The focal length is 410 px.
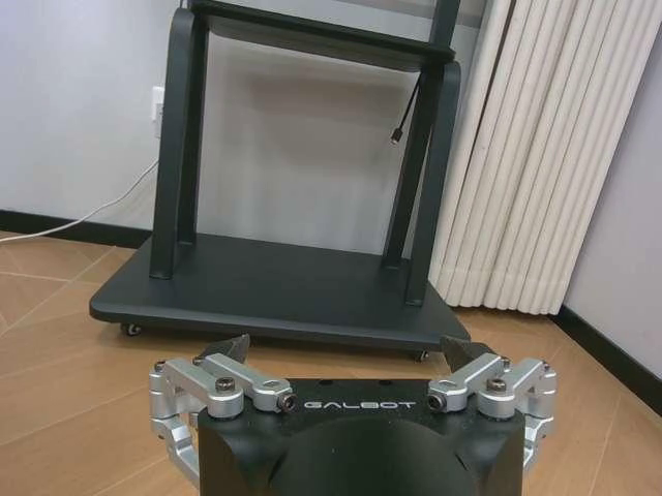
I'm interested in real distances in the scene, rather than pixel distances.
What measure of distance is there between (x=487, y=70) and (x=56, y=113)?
103.7 centimetres

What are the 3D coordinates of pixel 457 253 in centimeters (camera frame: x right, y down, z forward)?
(32.9, 0.5, 101.0)

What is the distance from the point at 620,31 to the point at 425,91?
42.0 centimetres

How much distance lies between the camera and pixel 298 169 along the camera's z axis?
107.9cm

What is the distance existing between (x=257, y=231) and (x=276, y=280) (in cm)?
28.7

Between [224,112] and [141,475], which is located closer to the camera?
[141,475]

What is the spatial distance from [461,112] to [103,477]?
0.957 m

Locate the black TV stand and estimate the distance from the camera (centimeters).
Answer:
(280,290), 83.5 centimeters

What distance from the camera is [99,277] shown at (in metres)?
0.941

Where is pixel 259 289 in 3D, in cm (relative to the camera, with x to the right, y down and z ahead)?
(-13.5, 7.8, 82.4)

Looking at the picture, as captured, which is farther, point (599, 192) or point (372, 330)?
point (599, 192)

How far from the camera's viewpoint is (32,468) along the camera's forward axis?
1.573ft

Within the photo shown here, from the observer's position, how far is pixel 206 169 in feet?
3.483

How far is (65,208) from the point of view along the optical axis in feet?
3.559

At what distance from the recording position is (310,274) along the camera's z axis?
940mm

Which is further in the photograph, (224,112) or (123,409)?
(224,112)

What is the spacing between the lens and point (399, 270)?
1.050 m

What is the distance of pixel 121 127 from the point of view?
1.021 meters
